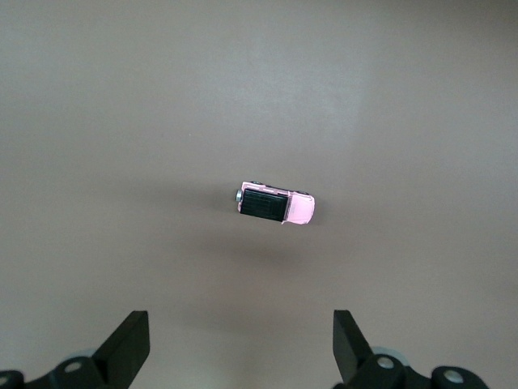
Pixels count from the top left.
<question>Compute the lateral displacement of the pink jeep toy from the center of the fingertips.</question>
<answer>0.8 centimetres to the right</answer>
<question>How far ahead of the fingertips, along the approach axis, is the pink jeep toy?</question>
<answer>approx. 33.6 centimetres</answer>
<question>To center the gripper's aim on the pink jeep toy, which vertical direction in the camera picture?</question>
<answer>up</answer>
